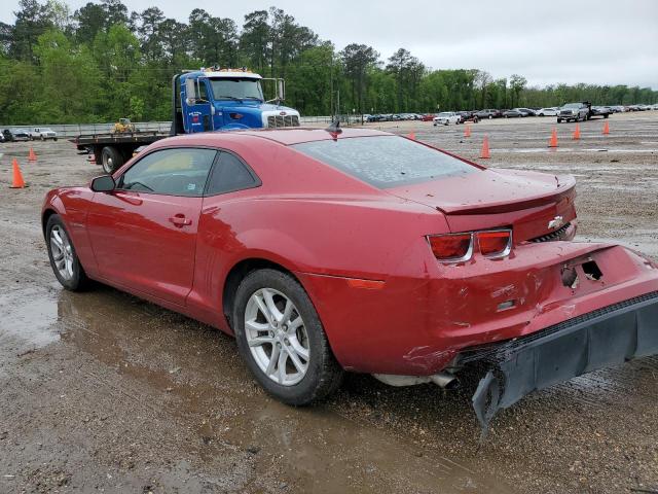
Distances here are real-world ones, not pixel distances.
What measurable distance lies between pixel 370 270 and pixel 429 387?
1116 mm

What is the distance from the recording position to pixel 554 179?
3535 millimetres

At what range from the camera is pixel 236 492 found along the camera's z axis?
2.46m

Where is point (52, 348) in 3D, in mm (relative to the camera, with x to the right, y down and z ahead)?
(-2048, 751, 4051)

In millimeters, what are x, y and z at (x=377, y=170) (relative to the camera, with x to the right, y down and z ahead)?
(285, -448, 3189)

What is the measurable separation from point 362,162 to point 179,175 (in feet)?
4.66

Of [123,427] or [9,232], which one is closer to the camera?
[123,427]

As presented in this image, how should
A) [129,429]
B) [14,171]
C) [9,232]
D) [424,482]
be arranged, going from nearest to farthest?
[424,482] < [129,429] < [9,232] < [14,171]

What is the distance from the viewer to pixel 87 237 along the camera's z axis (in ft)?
15.2

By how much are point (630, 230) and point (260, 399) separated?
5689mm

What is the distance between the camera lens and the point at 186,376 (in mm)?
3564

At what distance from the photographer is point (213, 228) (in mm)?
3377

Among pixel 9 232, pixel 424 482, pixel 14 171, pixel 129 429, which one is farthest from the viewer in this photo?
pixel 14 171

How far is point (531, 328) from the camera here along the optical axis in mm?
2557

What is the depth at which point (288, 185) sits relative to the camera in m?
3.11

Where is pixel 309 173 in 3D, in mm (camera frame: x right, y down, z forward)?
(-108, -417, 3096)

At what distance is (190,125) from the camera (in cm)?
1471

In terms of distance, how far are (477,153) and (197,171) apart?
16.1 m

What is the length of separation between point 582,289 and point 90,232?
377 centimetres

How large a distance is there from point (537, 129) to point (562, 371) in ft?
130

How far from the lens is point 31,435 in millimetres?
2943

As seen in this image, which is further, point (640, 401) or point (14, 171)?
point (14, 171)

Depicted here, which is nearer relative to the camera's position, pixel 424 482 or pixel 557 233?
pixel 424 482
